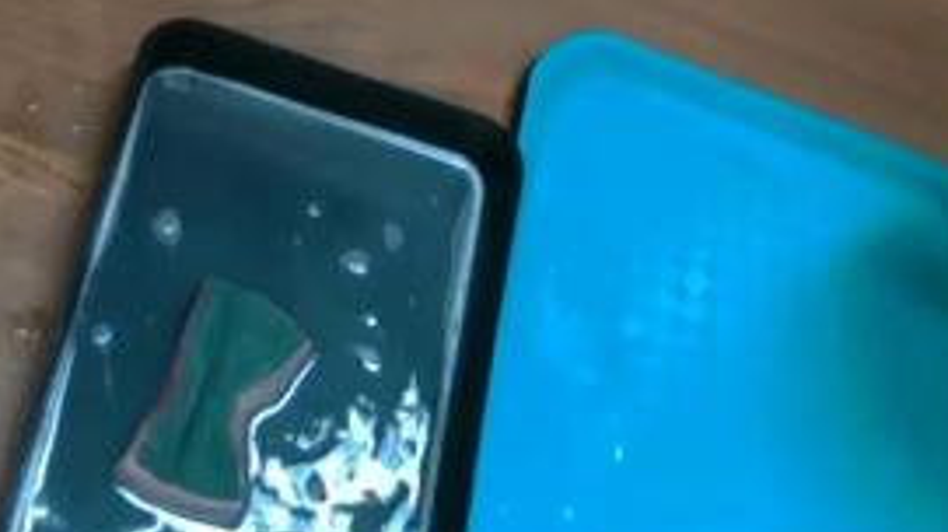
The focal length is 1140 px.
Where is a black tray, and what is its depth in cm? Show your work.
Location: (316, 187)
Opposite edges: (65, 318), (480, 402)
Span in the image = sqrt((480 - 65)^2 + (402 - 318)^2) = 423 px
Real span ≈ 18.9 cm
Distance = focal length * real span / span in the image = 1140 * 18.9 / 423 = 50.9 cm
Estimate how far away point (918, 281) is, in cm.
64.2
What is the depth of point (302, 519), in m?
0.488
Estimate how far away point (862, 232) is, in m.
0.640
